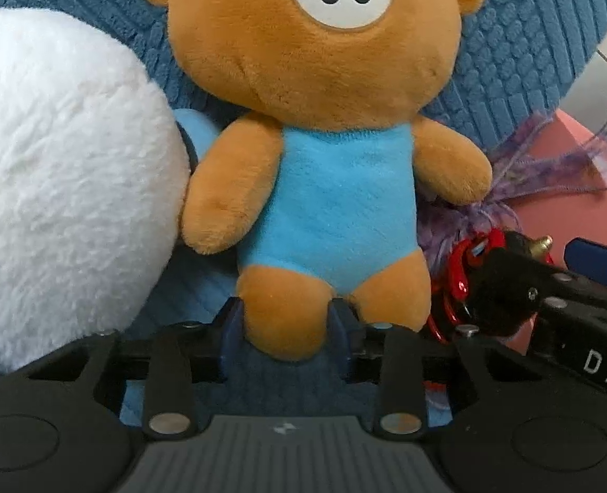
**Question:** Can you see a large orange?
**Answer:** no

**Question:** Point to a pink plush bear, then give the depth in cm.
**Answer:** no pink plush bear visible

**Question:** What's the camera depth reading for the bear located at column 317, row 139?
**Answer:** approximately 15.0 cm

